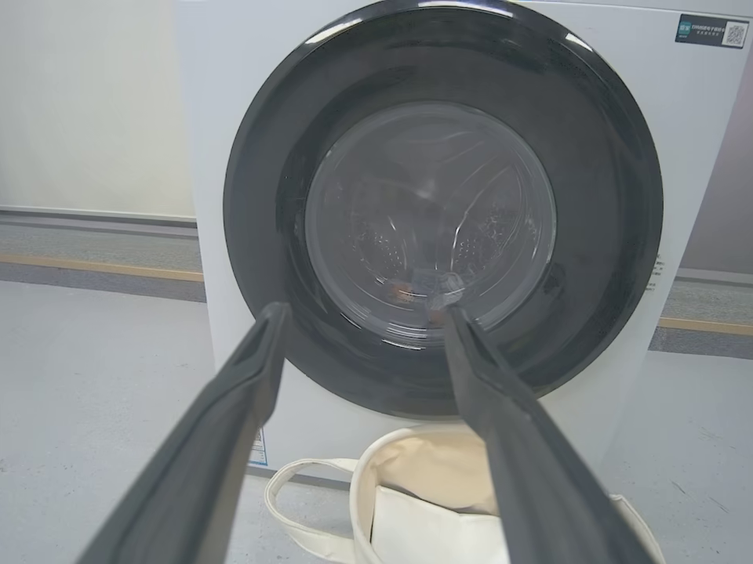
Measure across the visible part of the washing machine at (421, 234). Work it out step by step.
True size ≈ 59.0 cm
Edge pixels: (199, 234), (689, 234)
Apparent size = 689 - 199 = 490 px
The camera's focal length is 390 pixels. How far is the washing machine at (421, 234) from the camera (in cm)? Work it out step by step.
Distance from the camera = focal length × true size / apparent size = 390 × 59.0 / 490 = 47.0 cm
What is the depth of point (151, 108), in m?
1.354
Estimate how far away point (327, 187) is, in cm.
48.4
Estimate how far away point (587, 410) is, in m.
0.530
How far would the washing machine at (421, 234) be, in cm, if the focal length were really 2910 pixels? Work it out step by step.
Distance from the camera = focal length × true size / apparent size = 2910 × 59.0 / 490 = 350.4 cm
